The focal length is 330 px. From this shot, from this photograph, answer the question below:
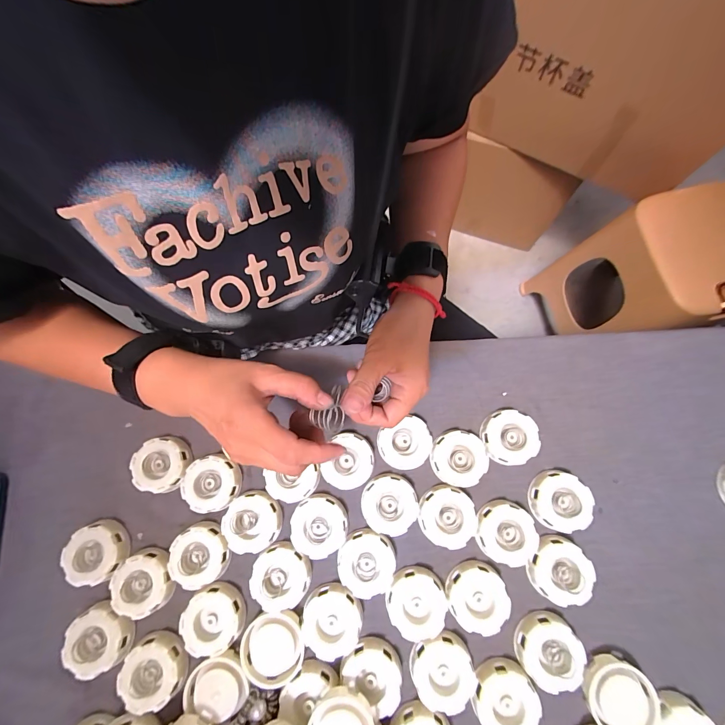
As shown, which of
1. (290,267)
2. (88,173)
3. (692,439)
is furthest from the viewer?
(692,439)

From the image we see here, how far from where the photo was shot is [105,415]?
16.50 inches

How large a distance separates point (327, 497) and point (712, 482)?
1.464 ft

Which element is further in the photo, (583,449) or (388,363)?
(583,449)

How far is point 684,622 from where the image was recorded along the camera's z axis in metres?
0.348

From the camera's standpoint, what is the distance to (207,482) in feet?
1.234

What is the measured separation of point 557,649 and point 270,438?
371mm

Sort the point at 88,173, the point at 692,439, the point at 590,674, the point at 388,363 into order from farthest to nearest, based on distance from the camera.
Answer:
1. the point at 692,439
2. the point at 590,674
3. the point at 388,363
4. the point at 88,173

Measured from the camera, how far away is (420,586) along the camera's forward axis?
34.8cm

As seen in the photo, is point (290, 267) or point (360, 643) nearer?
point (290, 267)

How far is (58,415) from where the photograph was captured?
16.52 inches

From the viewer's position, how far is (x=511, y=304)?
1151 mm

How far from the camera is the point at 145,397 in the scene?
10.48 inches

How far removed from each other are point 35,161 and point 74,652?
1.466 feet

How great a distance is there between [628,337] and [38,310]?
61.3cm

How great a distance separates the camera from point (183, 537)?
35.8cm

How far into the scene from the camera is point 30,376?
0.433 meters

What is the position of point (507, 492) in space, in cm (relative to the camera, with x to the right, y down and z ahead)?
(17.0, 15.3, 38.4)

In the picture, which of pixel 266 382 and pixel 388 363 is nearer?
pixel 266 382

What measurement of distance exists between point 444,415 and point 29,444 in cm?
51.1

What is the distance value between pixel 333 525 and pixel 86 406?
35.3cm

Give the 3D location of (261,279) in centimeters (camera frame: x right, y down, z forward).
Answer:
(-7.2, -5.9, 23.3)

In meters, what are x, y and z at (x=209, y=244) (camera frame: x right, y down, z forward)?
(-0.097, -0.074, 0.207)
